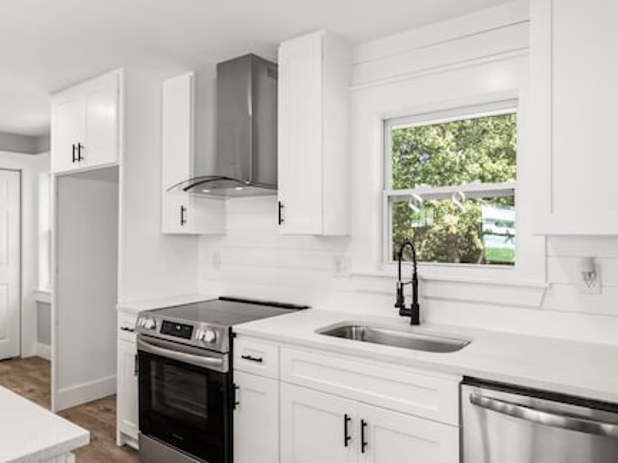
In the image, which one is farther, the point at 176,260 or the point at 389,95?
the point at 176,260

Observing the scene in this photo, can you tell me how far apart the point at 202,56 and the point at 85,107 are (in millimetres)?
1087

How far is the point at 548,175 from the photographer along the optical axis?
71.4 inches

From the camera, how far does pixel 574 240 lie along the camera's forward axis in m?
2.04

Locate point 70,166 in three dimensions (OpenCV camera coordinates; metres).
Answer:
(-1.78, -0.49, 3.68)

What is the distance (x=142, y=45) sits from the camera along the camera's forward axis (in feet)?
9.41

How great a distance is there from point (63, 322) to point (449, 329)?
3.06 m

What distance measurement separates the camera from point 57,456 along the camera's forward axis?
1149 mm

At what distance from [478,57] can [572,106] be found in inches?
28.0

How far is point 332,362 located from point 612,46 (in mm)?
1622

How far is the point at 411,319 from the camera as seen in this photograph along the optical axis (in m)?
2.40

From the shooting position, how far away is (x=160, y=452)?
274 centimetres

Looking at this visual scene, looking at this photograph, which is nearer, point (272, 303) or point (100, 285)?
point (272, 303)

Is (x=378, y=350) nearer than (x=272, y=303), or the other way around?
(x=378, y=350)

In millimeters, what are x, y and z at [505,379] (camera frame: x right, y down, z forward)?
(664, 499, 1571)

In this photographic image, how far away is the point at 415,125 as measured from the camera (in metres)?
2.64

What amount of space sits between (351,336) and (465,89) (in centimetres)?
141

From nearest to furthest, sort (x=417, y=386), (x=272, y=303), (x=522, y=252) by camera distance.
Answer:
(x=417, y=386) < (x=522, y=252) < (x=272, y=303)

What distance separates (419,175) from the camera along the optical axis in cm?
265

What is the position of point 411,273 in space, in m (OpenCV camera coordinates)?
(0.56, 0.23, 2.56)

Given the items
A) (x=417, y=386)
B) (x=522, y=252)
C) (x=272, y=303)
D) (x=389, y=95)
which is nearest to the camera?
(x=417, y=386)

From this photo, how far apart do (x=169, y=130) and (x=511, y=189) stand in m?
2.33

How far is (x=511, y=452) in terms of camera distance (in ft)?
5.10
